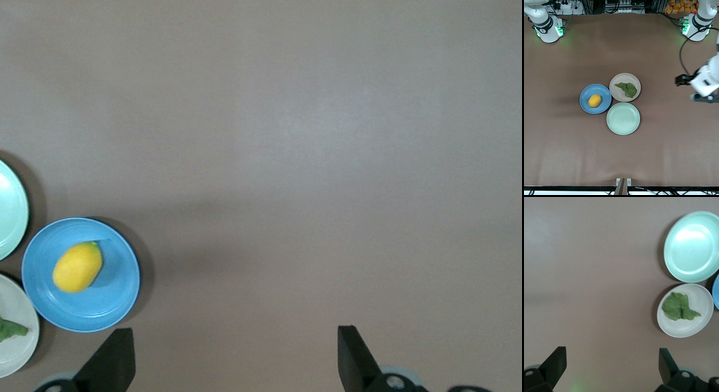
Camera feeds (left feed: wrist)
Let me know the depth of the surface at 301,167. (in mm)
The surface at 301,167 is at a depth of 562 millimetres.
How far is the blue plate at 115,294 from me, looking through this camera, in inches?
The distance between the lens and the blue plate at 115,294 is 23.0 inches.
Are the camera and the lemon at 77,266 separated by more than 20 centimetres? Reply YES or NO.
YES.
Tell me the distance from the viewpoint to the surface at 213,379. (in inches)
Measured from the camera, the surface at 213,379 is 23.9 inches away.
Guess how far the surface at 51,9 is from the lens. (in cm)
The estimated depth of the surface at 51,9 from the camera is 54.4 centimetres.
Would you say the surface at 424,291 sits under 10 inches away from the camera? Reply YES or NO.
NO.
